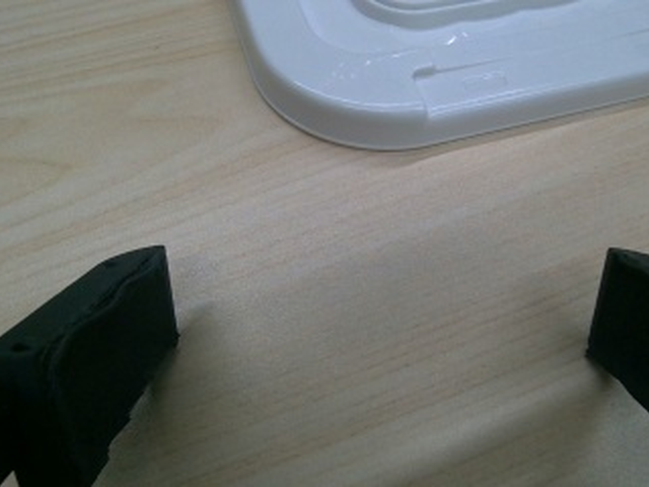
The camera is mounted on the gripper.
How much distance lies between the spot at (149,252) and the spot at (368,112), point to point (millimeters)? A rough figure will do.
63 mm

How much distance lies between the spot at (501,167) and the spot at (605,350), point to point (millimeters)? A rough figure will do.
53 mm

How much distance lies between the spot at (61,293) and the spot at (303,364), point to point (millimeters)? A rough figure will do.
48 mm

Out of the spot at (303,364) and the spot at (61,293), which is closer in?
The spot at (61,293)

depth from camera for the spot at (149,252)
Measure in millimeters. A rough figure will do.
85 mm

